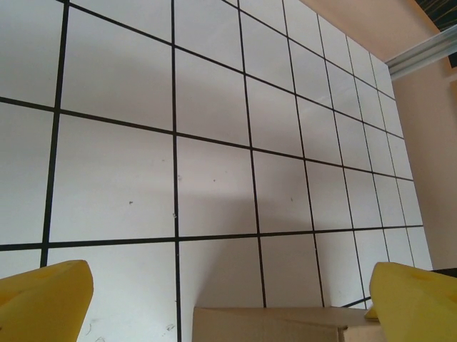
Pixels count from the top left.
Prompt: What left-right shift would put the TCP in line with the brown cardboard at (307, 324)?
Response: 4.4 cm to the right

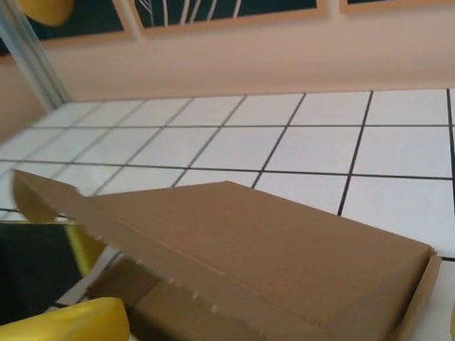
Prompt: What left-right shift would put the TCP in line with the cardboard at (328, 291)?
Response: 2.0 cm to the right

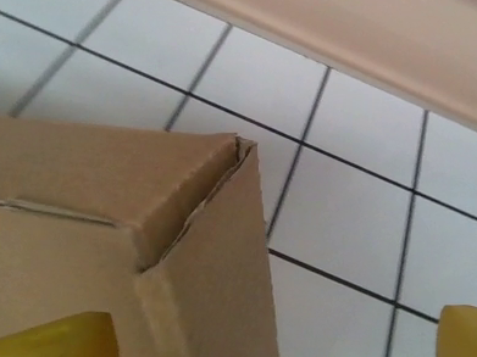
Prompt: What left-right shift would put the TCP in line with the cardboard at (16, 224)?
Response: 4.9 cm to the left

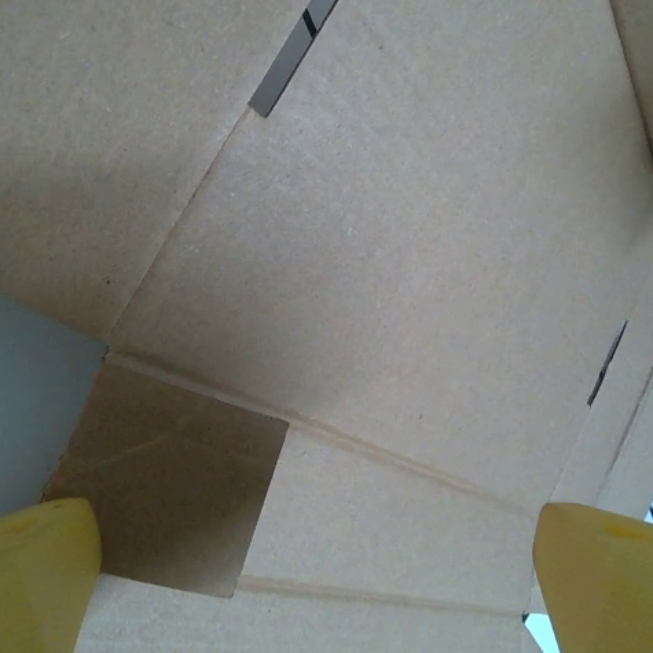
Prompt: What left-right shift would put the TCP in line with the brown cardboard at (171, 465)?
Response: 2.6 cm to the left

